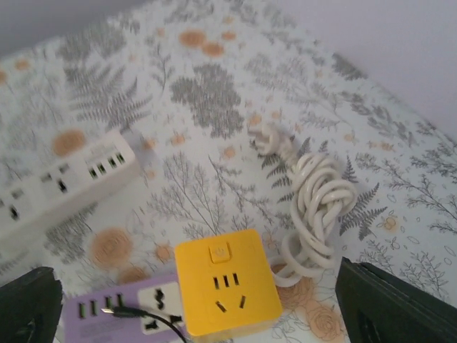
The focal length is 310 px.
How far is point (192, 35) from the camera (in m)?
0.463
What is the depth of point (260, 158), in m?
0.347
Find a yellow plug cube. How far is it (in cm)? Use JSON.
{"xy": [232, 306], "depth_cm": 18.5}
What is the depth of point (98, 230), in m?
0.311
